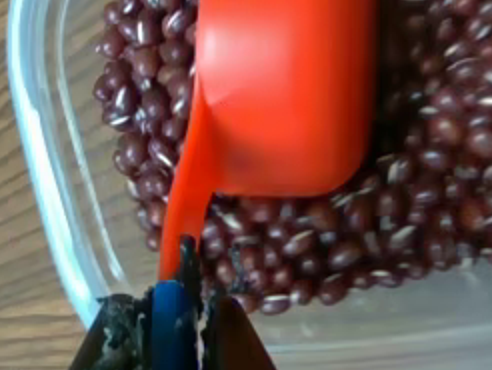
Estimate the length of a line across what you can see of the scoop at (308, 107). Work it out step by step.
Real span ≈ 3.4 cm
Opposite edges: (193, 89), (371, 118)
Span in pixels = √((371 − 193)² + (118 − 89)²) = 180 px
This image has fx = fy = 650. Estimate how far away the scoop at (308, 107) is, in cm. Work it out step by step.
Depth = focal length × real span ÷ span in pixels = 650 × 3.4 ÷ 180 = 12.3 cm
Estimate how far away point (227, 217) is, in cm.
14.5
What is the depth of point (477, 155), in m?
0.118
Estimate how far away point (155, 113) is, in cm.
14.6
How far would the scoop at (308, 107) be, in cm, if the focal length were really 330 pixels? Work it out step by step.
Depth = focal length × real span ÷ span in pixels = 330 × 3.4 ÷ 180 = 6.2 cm
